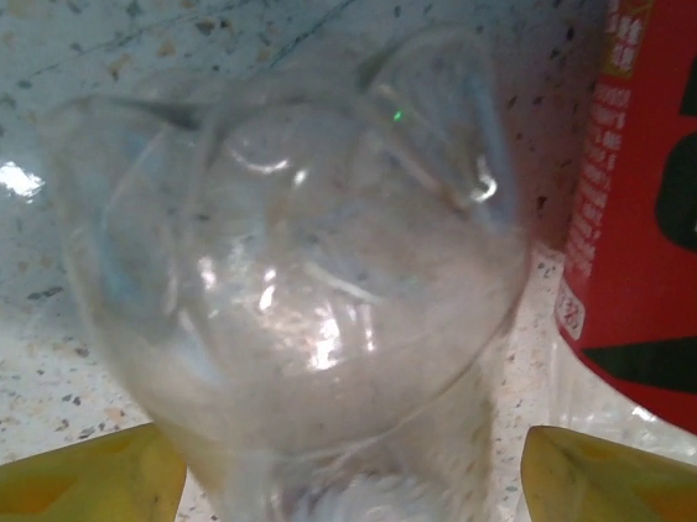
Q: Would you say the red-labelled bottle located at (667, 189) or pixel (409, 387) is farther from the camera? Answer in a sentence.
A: Ranking the red-labelled bottle located at (667, 189) and pixel (409, 387) by depth, the farther comes out as pixel (409, 387).
